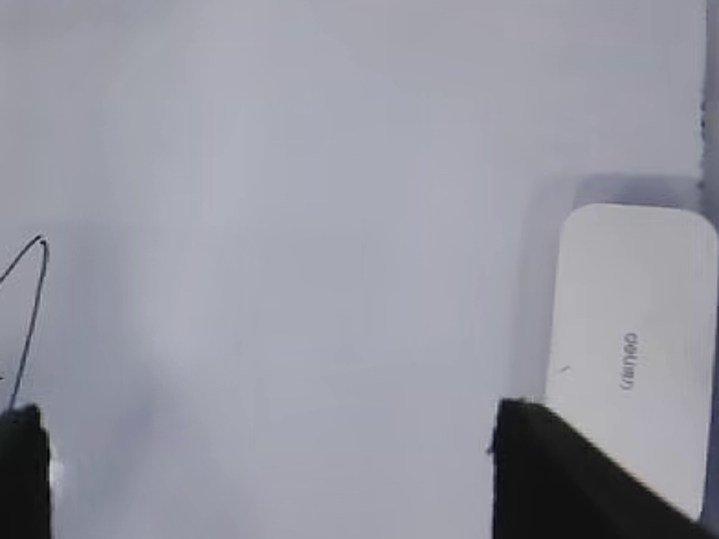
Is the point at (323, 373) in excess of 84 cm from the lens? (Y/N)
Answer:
N
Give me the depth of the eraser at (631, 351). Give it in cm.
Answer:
about 37.2 cm
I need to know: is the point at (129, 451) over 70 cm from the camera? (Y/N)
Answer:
N
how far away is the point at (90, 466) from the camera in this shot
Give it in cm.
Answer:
about 44.7 cm
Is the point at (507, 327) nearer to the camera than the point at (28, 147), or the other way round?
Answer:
the point at (507, 327)
